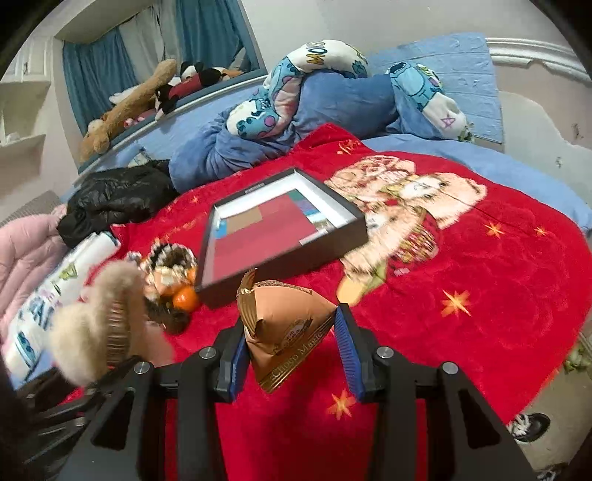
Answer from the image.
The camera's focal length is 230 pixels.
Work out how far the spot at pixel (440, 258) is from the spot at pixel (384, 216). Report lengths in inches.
4.3 inches
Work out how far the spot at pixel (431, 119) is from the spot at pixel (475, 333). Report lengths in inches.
24.7 inches
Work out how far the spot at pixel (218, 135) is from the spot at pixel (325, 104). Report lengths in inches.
16.7 inches
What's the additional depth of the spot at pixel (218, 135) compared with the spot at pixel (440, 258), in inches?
22.1 inches
